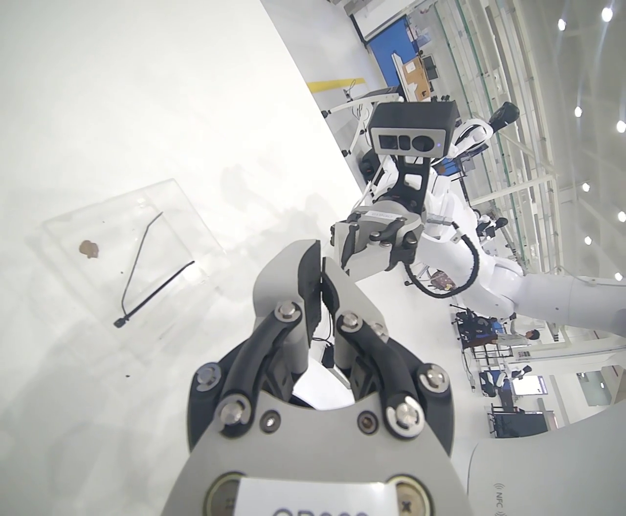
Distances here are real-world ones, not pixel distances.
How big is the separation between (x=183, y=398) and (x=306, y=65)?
2937 mm

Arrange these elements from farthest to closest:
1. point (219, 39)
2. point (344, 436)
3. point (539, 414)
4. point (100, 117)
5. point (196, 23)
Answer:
1. point (539, 414)
2. point (219, 39)
3. point (196, 23)
4. point (100, 117)
5. point (344, 436)

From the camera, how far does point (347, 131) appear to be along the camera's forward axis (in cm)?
266.8

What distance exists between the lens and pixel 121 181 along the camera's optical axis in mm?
191

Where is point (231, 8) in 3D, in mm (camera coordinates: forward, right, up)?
(380, -156, 443)

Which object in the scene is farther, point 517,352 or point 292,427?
point 517,352

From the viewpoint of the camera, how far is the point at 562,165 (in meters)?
4.424

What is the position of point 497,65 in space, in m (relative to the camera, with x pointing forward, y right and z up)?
(4.181, 3.486, 3.785)

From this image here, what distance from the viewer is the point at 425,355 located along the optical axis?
2.899 meters

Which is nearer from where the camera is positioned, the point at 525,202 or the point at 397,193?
the point at 397,193

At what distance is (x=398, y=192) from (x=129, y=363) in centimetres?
29.2

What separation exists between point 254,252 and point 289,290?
0.690 ft

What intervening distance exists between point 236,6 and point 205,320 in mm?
552

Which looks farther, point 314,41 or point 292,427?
point 314,41

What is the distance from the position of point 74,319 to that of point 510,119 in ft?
9.955

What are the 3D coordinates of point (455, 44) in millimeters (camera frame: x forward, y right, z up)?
(4283, 2684, 4248)

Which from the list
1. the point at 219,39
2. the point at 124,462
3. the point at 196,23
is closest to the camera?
the point at 124,462

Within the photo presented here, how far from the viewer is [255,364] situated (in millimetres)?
74

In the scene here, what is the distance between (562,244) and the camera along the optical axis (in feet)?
16.413

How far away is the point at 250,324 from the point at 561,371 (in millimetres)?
6815

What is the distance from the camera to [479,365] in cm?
491.2

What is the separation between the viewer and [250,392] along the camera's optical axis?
0.067 meters

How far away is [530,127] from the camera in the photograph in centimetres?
442.9
